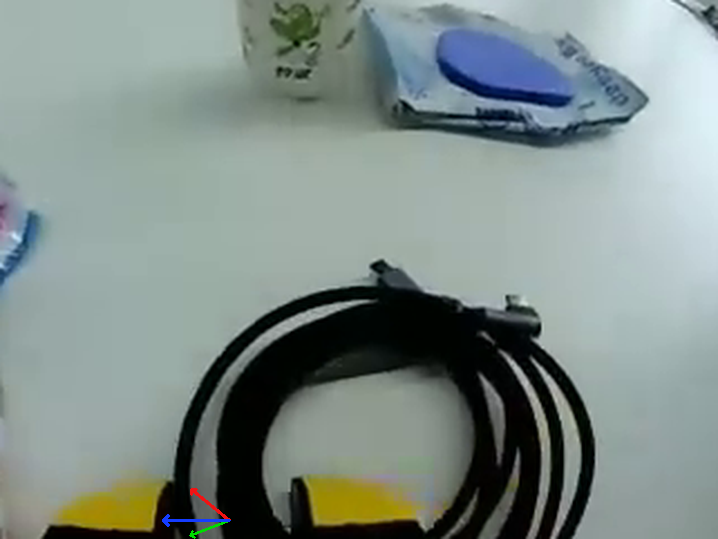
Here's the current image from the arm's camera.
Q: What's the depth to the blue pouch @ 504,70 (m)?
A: 0.272 meters.
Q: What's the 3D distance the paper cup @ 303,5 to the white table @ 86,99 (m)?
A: 0.121 meters.
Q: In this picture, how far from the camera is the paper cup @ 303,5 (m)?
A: 0.180 meters.
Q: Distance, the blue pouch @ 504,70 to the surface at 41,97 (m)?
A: 0.273 meters.
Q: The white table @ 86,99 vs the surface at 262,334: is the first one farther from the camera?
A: Yes.
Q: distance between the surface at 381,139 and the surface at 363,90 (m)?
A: 0.042 meters.
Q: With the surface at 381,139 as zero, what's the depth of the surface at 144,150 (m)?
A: -0.035 meters.
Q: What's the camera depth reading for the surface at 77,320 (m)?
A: 0.137 meters.
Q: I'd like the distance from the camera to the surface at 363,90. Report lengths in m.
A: 0.246 meters.
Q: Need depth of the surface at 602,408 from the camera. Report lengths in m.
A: 0.166 meters.
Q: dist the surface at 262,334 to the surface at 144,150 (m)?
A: 0.103 meters.
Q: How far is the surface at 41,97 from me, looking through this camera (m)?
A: 0.197 meters.
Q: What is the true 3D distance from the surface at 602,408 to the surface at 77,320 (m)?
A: 0.199 meters.
